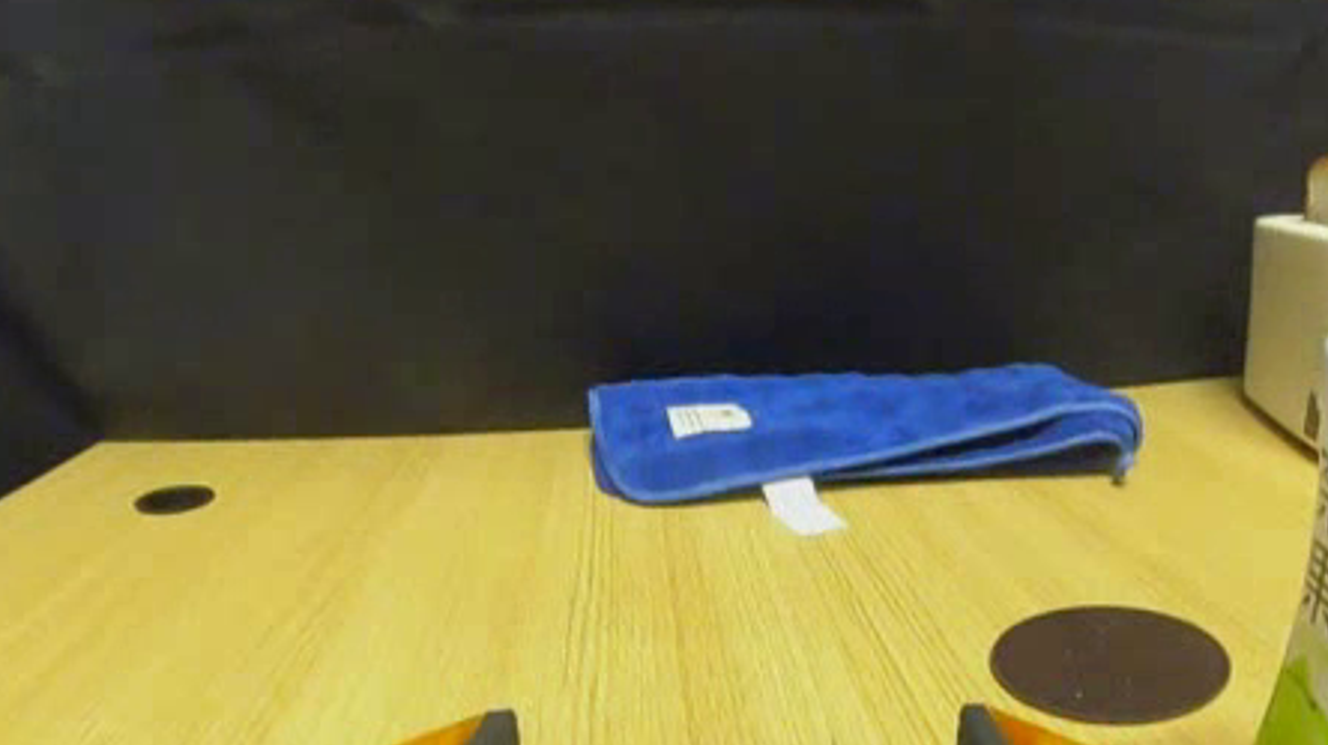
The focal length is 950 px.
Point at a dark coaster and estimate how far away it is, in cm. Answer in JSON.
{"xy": [1093, 662], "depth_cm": 34.6}
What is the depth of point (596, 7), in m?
0.600
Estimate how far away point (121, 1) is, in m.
0.559
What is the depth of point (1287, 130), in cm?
64.9
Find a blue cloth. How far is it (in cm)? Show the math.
Location: (1012, 414)
Edges: (595, 445), (1138, 413)
Size in the image = sqrt((1138 - 595)**2 + (445 - 413)**2) = 544 px
Physical size ~ 35.8 cm
Distance from the camera = focal length * physical size / size in the image = 950 * 35.8 / 544 = 62.5 cm
